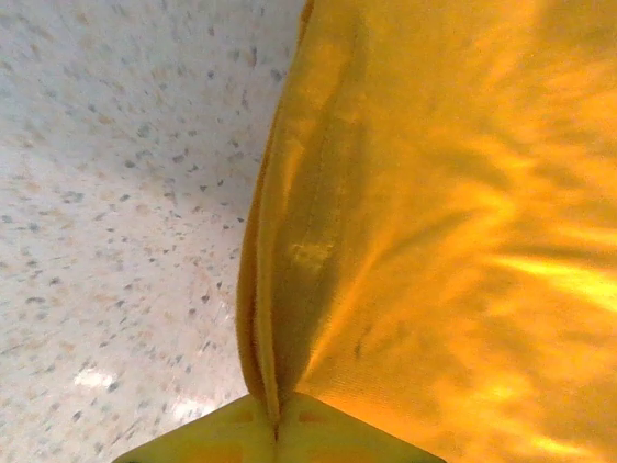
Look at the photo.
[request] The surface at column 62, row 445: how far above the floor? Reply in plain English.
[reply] It's 0.0 centimetres up.
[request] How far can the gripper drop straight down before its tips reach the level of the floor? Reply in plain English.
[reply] The drop is 6.3 centimetres.
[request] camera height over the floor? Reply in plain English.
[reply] It's 14.6 centimetres up.
